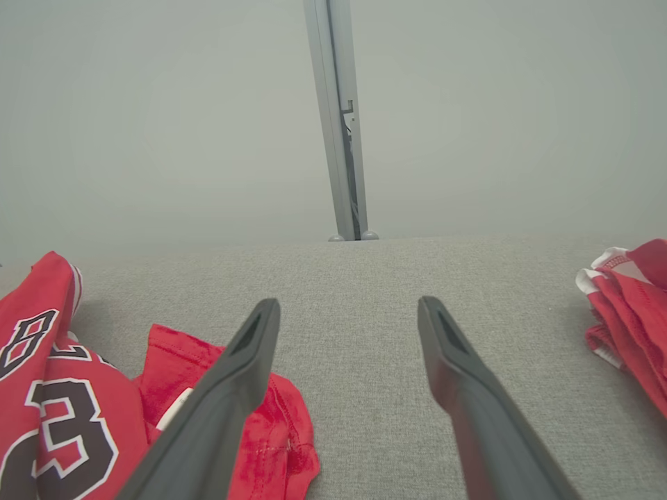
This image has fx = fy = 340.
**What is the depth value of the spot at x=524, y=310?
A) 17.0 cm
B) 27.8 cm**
B)

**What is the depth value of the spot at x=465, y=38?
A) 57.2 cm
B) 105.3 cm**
A)

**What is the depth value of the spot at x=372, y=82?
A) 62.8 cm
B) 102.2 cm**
A)

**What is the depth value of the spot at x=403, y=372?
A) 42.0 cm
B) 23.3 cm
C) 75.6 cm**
B)

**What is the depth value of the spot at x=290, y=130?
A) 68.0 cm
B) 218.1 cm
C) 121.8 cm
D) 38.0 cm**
A)

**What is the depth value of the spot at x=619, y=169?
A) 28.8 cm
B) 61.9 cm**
B)

